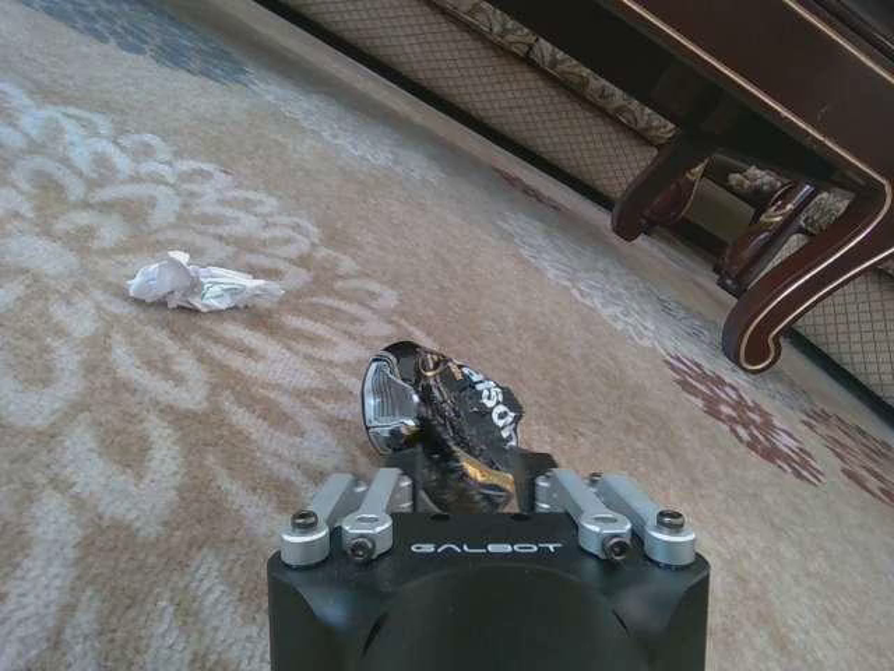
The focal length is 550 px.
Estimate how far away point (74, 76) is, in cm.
45.0
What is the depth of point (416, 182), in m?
0.760
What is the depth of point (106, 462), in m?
0.184
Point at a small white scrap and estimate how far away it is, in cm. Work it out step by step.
Pixel: (206, 290)
Edge pixels: (141, 270), (259, 303)
Span in the image = sqrt((259 - 141)**2 + (303 - 270)**2) = 123 px
True span ~ 6.3 cm
Depth = focal length * true span / span in the image = 550 * 6.3 / 123 = 28.2 cm
